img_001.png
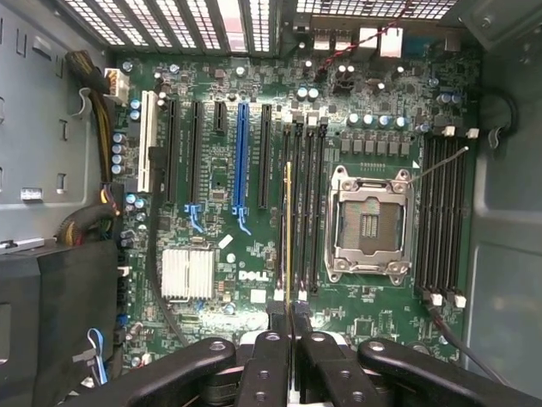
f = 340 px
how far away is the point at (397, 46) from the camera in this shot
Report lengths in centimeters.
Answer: 27.0 centimetres
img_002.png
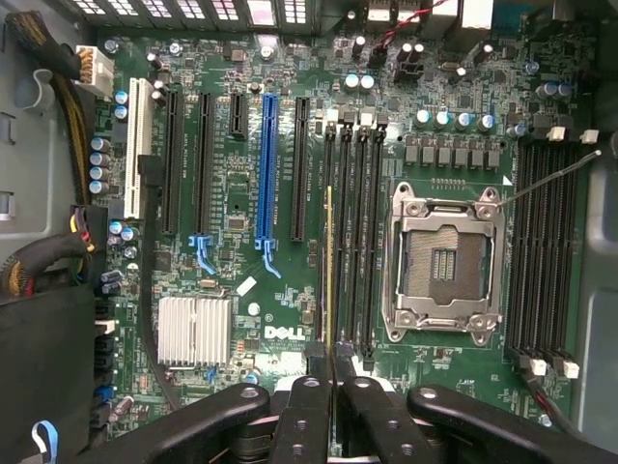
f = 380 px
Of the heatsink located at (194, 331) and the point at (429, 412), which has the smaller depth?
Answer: the point at (429, 412)
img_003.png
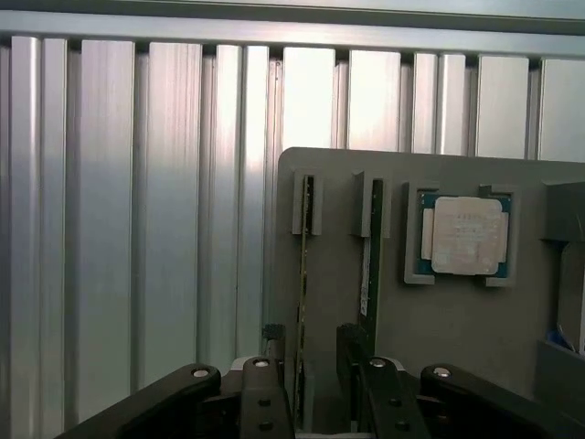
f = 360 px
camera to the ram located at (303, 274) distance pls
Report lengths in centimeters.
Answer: 19.4 centimetres
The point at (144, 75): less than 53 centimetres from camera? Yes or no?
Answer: yes
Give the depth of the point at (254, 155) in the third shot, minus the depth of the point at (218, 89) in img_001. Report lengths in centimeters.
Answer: -8.3 centimetres
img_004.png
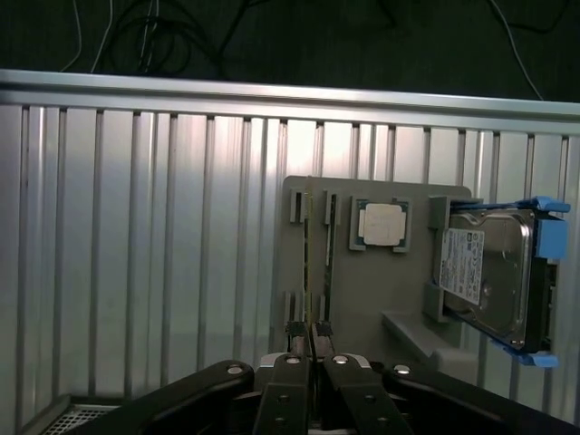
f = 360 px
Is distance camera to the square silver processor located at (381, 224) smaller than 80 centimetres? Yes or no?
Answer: yes
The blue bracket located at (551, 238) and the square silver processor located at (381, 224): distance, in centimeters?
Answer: 15.7 centimetres
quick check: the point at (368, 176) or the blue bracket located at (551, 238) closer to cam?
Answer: the blue bracket located at (551, 238)
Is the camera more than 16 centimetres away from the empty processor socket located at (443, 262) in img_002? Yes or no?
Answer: yes
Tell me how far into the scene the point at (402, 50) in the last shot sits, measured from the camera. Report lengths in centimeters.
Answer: 122.6 centimetres
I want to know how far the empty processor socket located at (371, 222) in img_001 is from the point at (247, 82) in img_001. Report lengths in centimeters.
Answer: 16.5 centimetres
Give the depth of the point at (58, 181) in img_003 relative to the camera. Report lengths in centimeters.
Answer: 21.4 centimetres
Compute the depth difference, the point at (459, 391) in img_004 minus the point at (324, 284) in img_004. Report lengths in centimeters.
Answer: -29.2 centimetres
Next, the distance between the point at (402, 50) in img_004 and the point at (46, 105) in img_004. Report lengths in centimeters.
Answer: 116.8 centimetres
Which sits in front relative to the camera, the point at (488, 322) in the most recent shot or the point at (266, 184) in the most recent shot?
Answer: the point at (488, 322) in the most recent shot
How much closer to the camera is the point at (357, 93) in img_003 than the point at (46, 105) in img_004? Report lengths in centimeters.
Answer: 16.2 centimetres
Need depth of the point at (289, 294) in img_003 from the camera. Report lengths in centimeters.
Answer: 21.0 centimetres
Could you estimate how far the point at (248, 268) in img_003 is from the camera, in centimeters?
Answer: 21.8 centimetres
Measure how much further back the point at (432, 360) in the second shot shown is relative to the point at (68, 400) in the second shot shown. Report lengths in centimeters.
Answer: 4.6 centimetres
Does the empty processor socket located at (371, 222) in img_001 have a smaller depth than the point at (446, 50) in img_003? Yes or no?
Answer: no
